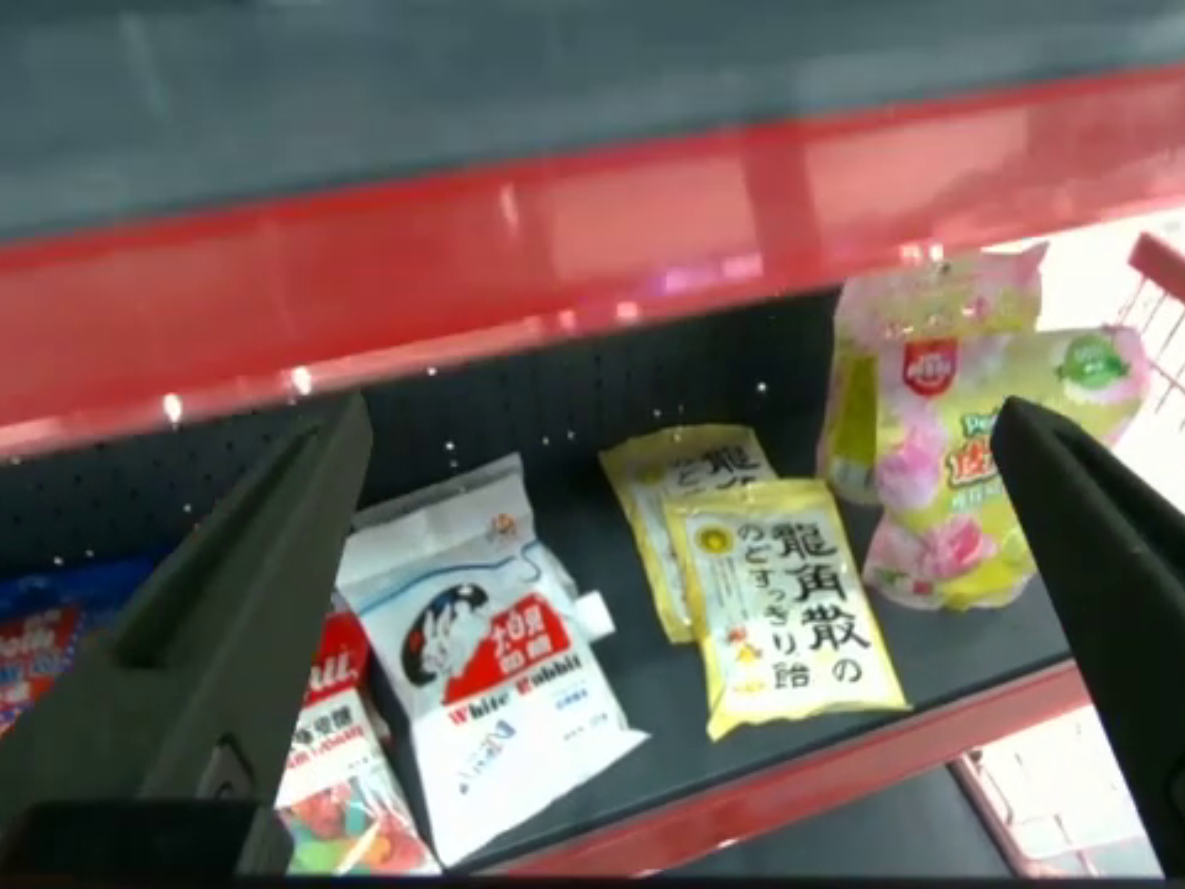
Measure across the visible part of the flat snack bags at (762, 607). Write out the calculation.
Physical size ≈ 12.4 cm
Opposite edges: (694, 621), (861, 588)
Size in the image = sqrt((861 - 694)^2 + (621 - 588)^2) = 170 px
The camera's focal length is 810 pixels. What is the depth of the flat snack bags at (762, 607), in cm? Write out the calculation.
Depth = focal length * physical size / size in the image = 810 * 12.4 / 170 = 59.1 cm
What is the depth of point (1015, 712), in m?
0.561
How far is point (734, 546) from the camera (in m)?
0.594
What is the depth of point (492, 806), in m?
0.482
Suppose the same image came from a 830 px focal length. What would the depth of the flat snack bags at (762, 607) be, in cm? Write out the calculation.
Depth = focal length * physical size / size in the image = 830 * 12.4 / 170 = 60.5 cm
